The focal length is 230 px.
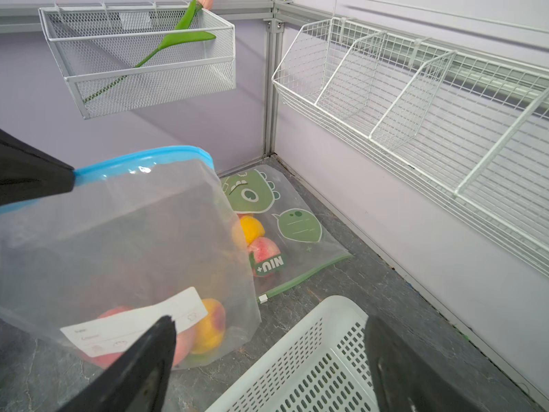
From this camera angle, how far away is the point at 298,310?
46.5 cm

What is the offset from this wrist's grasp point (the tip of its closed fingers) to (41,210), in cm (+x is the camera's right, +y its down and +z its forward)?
(-14.4, -4.6, 4.4)

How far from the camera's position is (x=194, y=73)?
1.325 feet

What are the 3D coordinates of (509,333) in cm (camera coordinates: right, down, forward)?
(40.0, 20.2, 41.0)

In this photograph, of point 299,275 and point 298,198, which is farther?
point 298,198

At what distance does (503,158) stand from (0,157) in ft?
1.72

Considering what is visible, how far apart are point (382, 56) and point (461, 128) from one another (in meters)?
0.17

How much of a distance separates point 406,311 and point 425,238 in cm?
14.3

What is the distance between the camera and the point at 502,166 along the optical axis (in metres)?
0.35

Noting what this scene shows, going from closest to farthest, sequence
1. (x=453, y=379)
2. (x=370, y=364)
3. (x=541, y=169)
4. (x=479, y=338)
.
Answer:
(x=370, y=364) → (x=541, y=169) → (x=453, y=379) → (x=479, y=338)

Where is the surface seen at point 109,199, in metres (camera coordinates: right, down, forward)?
(-0.110, -0.004, 0.150)

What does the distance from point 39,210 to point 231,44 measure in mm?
399

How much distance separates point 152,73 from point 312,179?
18.74 inches

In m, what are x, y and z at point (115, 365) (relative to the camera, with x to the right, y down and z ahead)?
(-0.048, 0.045, 0.069)

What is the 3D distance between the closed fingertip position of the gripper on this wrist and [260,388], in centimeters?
29.3

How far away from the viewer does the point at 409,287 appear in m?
0.52

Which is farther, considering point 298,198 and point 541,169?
point 298,198

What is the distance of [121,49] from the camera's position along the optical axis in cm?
41.3

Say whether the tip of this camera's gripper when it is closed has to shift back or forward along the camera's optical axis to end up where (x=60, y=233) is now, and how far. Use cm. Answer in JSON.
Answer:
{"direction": "forward", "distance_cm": 5.7}

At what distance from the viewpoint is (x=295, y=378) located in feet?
1.26

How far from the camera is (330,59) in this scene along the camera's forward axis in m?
0.50

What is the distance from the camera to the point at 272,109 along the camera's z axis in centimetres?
71.5

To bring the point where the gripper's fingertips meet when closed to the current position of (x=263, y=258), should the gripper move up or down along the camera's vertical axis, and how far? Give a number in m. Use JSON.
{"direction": "down", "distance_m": 0.047}

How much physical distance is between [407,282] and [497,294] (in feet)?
0.48

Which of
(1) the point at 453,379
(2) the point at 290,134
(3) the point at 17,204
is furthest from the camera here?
(2) the point at 290,134

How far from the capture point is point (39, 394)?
0.35 m

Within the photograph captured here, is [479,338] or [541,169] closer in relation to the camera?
[541,169]
